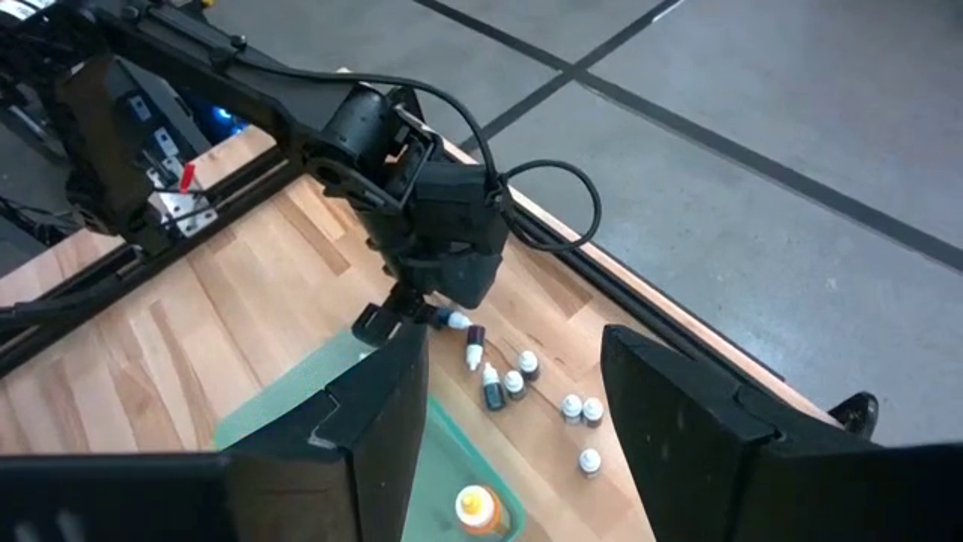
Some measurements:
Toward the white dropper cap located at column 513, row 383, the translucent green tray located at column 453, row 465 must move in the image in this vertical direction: up.
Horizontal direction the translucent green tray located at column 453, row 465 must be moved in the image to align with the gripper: right.
